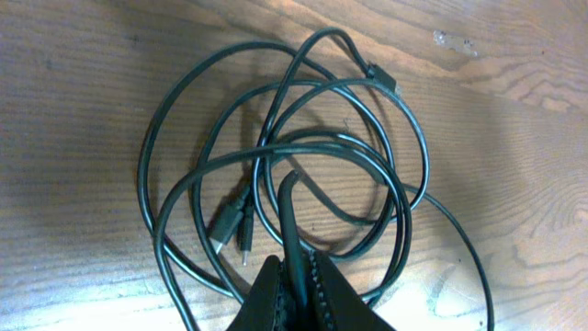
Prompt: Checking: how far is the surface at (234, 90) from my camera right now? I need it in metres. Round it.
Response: Somewhere near 0.18 metres.

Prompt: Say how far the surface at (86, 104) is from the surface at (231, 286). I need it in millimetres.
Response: Close to 116 millimetres.

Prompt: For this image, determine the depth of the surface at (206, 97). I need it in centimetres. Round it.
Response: 17 centimetres or so.

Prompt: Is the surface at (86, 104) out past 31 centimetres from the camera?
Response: no

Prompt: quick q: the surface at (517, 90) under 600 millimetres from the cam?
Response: yes

